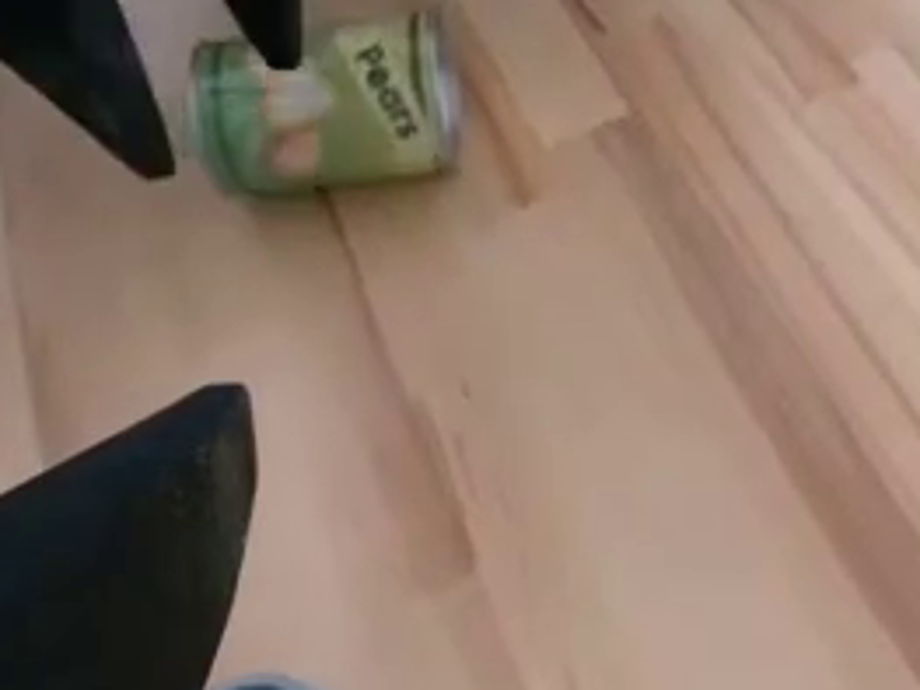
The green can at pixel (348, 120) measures 2.4 inches across.
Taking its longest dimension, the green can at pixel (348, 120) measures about 4.2 inches.
